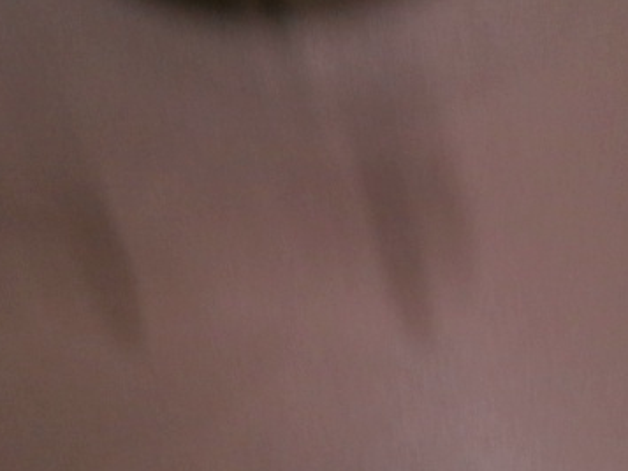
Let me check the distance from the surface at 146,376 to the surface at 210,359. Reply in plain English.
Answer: A straight line from the surface at 146,376 to the surface at 210,359 would be 21mm long.
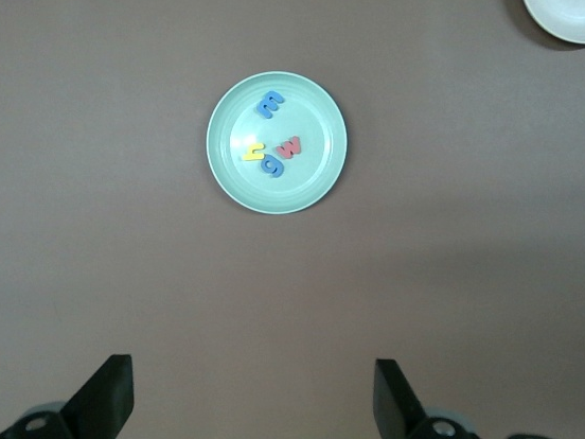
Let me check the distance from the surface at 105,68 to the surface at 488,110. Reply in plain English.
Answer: A straight line from the surface at 105,68 to the surface at 488,110 would be 564mm long.
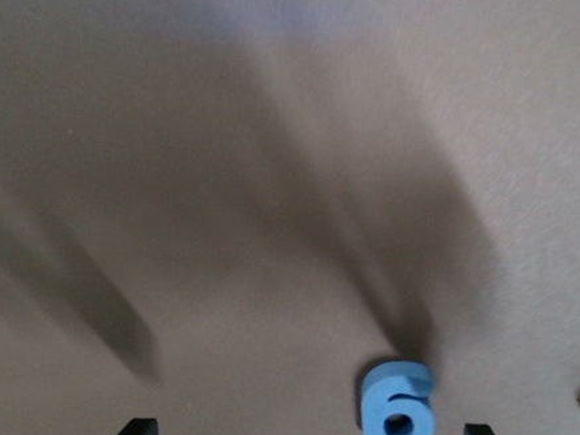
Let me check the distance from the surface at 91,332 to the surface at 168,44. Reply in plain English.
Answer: A straight line from the surface at 91,332 to the surface at 168,44 would be 95mm long.
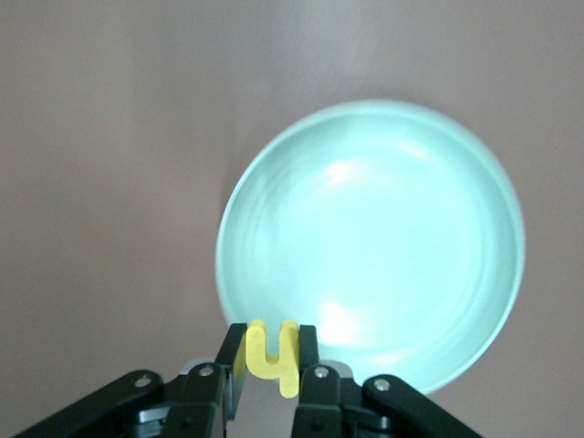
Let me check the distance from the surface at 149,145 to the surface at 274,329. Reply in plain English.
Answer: A straight line from the surface at 149,145 to the surface at 274,329 would be 153mm long.
